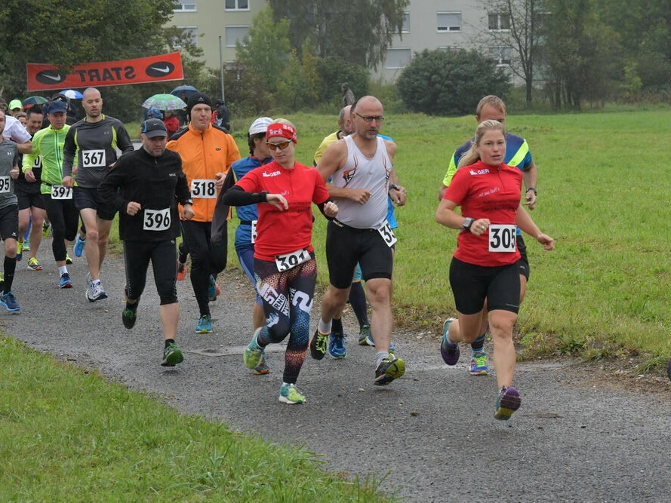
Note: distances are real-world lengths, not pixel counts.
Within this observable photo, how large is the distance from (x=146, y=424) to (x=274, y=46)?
72298 millimetres

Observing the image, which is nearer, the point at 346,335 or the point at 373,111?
the point at 373,111

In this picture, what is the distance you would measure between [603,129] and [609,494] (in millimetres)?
40527

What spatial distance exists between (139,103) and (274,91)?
1532 cm

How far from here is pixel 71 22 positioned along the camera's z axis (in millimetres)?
39183

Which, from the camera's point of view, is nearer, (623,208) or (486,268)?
(486,268)

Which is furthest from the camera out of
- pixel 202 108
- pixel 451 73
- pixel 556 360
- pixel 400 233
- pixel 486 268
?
pixel 451 73

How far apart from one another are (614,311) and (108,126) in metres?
6.06

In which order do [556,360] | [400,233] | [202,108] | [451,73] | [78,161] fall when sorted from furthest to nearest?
[451,73] > [400,233] > [78,161] > [202,108] > [556,360]

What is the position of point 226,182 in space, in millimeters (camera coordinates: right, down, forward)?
(-856, -541, 8245)

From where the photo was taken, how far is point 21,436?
6.13 m

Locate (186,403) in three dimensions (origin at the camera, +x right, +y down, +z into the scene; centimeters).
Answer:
(-106, 108, 746)

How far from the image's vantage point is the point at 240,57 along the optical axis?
77277mm

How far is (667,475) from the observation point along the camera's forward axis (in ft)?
18.0

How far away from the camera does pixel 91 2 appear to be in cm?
4099

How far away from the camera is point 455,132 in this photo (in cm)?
4460

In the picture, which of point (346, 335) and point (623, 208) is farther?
point (623, 208)

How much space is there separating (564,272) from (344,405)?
564cm

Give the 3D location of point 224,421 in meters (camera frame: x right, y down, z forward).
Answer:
(-0.73, 1.12, 6.91)

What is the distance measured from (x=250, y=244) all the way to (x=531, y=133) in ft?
111

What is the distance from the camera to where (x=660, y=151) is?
3067 cm

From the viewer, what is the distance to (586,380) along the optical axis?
25.5 feet

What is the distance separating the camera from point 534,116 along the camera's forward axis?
201 ft
